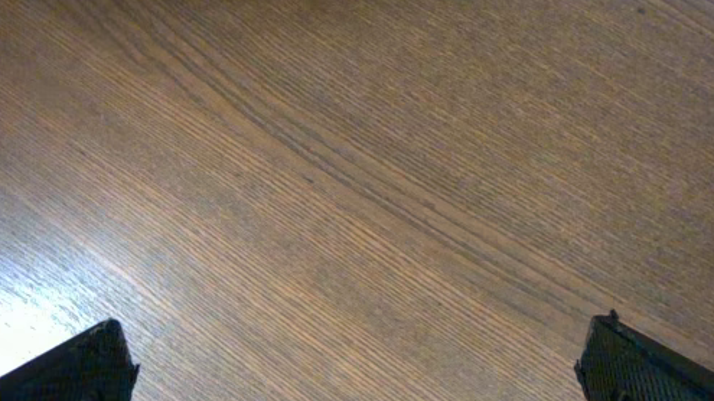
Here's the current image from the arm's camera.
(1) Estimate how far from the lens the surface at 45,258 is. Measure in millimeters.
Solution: 262 mm, roughly.
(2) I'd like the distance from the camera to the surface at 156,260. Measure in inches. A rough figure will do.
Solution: I'd say 10 in.
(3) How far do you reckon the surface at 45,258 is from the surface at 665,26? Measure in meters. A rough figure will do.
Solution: Looks like 0.36 m.
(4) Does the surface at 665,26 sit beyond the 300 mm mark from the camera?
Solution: No
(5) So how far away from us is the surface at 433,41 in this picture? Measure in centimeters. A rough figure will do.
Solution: That's 25 cm.
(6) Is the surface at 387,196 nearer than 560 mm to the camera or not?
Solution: Yes
